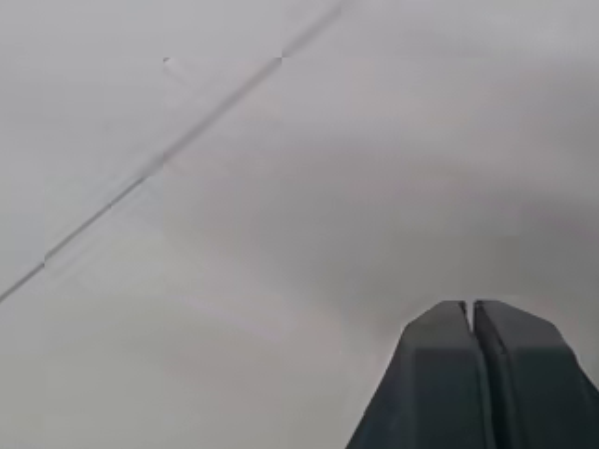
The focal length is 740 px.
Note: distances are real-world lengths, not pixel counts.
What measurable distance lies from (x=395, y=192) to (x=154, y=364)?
9.9 centimetres

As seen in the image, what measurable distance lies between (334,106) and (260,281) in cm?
9.1

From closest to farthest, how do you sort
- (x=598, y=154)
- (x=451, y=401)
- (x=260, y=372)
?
(x=451, y=401) < (x=260, y=372) < (x=598, y=154)

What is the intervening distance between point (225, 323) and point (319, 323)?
0.028 meters

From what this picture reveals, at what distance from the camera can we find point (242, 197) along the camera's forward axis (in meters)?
0.259

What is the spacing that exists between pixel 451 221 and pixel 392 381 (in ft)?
0.581

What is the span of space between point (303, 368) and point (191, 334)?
3.5 centimetres

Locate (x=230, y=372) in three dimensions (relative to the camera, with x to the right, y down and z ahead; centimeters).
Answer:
(-1.9, 4.2, 21.0)

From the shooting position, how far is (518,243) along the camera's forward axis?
0.768ft

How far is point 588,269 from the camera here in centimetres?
22.6

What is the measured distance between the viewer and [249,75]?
30.9 centimetres

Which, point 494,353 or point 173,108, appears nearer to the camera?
point 494,353

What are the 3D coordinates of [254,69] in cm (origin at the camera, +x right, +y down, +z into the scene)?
(-1.7, -6.3, 31.1)

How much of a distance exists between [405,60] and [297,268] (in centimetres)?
12.3

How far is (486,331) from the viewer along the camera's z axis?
78 mm

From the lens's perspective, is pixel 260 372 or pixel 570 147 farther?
pixel 570 147

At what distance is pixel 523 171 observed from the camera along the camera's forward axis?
0.259 meters

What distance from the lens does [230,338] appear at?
0.715 feet

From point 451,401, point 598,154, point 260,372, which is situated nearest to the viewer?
point 451,401

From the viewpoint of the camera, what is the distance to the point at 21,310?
0.755ft

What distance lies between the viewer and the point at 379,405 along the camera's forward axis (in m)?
0.070

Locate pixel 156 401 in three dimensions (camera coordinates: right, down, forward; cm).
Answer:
(-3.9, 4.9, 20.6)
